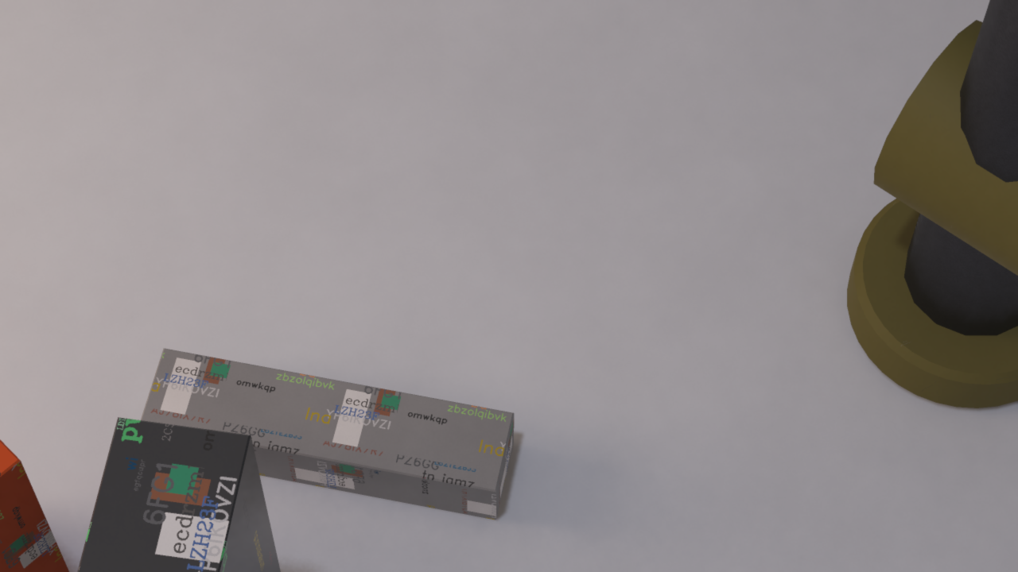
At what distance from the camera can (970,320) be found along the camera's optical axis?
43.77 inches

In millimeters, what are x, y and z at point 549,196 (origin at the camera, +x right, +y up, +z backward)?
(22, 50, -1207)

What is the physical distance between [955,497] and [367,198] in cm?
35.6

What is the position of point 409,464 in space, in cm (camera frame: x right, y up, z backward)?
(-4.9, -8.9, -108.6)

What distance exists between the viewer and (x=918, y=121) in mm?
1017

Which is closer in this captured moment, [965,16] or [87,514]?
[87,514]

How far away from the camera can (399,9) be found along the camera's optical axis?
127.1 cm

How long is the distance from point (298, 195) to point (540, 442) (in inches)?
7.91

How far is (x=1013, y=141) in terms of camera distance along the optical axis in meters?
0.978

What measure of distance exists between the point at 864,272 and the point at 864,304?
1.8cm

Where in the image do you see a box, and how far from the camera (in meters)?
(343, 431), 1.094 meters

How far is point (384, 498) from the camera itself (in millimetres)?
1114

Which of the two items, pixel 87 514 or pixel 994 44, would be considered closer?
pixel 994 44

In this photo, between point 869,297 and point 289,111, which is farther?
point 289,111

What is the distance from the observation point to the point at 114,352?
3.795 ft

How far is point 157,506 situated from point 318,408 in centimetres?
21.7

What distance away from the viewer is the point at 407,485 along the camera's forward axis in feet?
3.590

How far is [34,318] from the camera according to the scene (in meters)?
1.166
